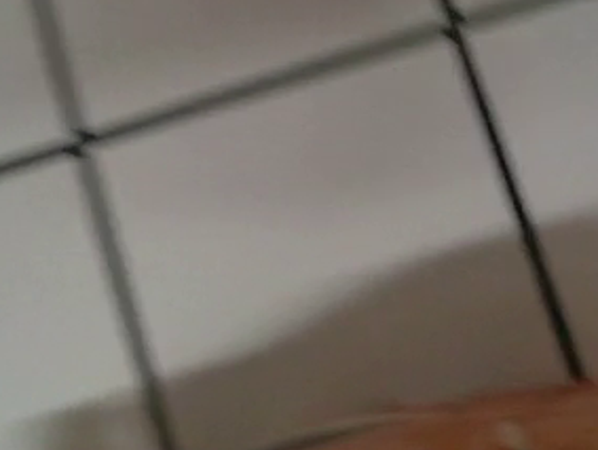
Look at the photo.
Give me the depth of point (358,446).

It's about 0.173 m away.

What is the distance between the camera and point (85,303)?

Roughly 0.209 m.

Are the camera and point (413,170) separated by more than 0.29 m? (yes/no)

No.

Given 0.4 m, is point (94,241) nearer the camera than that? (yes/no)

Yes.

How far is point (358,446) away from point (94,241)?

It's about 0.083 m.

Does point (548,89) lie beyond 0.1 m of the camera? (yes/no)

Yes.

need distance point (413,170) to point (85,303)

Around 0.088 m, point to point.

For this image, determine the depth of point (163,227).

Roughly 0.209 m.

